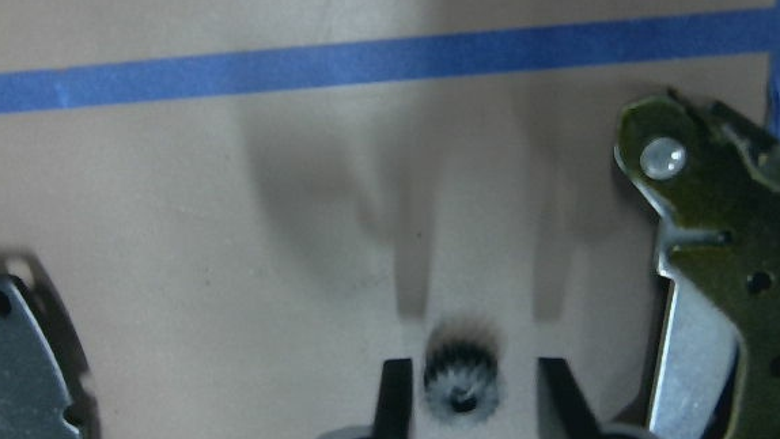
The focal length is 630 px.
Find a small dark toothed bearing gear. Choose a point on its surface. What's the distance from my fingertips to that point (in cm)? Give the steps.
Where the fingertips would meet: pixel (473, 397), depth ≈ 16.0 cm
Small dark toothed bearing gear: pixel (462, 392), depth ≈ 17.5 cm
Ahead = object depth − fingertip depth = 17.5 − 16.0 = 1.5 cm
Right of the fingertips ≈ -0.2 cm
Down from the fingertips ≈ 0.4 cm
Straight-line distance = √(ahead² + right² + down²) = √(1.5² + (-0.2)² + 0.4²) = 1.6 cm
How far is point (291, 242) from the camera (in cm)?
16.5
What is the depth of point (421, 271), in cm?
16.7
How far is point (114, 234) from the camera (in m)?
0.17
